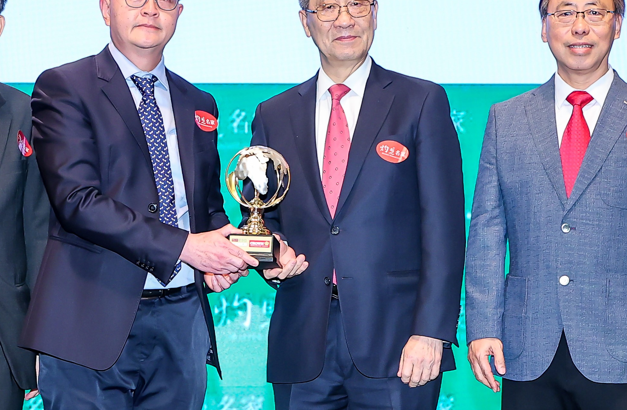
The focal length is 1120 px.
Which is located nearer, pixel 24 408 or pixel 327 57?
pixel 327 57

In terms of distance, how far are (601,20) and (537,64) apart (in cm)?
149

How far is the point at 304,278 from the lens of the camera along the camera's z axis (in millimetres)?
2642

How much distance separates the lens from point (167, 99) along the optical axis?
280 cm

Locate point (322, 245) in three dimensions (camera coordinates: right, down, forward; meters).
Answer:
(0.02, 0.10, 2.63)

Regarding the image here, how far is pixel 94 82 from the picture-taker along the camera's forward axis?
8.85 feet

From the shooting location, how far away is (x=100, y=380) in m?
2.62

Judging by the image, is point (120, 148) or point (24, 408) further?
point (24, 408)

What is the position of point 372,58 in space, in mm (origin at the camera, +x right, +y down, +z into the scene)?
(173, -427, 3261)

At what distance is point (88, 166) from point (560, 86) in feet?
3.92

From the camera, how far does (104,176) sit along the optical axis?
2663mm

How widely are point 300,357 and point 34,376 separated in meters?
0.65

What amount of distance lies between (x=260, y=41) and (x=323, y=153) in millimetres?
1628

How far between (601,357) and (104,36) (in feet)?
7.94

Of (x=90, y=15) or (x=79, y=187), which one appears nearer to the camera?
(x=79, y=187)

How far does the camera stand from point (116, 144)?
2665 mm

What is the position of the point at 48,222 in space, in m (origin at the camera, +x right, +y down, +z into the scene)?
(-0.65, 0.04, 2.79)

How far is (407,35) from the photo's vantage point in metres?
4.24

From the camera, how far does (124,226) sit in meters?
2.50

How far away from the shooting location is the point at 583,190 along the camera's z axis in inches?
106

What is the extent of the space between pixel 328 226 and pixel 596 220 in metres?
0.65
